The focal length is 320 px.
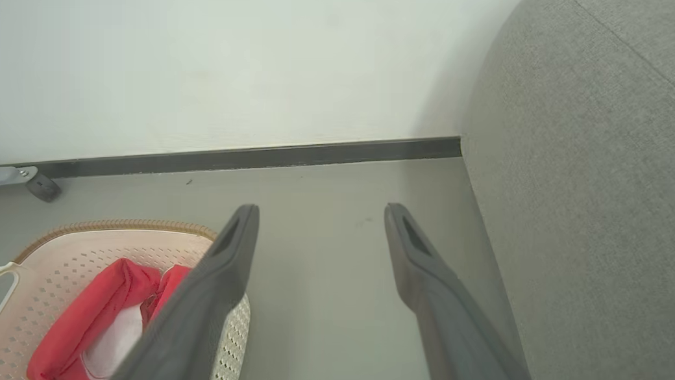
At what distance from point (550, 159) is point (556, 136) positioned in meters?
0.018

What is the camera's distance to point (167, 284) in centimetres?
38.3

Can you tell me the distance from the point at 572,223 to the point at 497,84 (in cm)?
18.3

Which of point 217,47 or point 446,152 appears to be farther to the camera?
point 446,152

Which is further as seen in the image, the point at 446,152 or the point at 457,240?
the point at 446,152

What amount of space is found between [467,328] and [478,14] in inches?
17.71

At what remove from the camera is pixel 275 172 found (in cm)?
63.0

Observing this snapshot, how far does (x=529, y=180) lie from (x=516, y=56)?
123 mm

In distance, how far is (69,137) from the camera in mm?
614

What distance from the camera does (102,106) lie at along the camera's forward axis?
1.814ft

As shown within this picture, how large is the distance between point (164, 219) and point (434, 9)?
559 mm

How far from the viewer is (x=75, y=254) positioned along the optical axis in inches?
16.54

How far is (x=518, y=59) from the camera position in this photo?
0.302 m

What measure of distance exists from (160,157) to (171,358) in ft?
2.216

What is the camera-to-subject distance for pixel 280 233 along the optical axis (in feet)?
1.768

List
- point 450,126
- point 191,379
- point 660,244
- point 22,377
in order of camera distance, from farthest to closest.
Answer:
point 450,126
point 22,377
point 660,244
point 191,379

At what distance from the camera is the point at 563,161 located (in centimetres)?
23.3

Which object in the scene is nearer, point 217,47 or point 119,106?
point 217,47

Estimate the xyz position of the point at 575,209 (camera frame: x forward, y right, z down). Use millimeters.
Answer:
(219, 166, 13)

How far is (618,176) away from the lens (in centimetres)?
18.7

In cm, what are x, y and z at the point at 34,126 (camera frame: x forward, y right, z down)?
(59.5, -59.2, -12.4)

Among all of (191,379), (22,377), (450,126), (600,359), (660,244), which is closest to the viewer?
(191,379)

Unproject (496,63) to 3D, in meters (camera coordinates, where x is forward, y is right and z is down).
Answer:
(0.353, 0.174, -0.138)
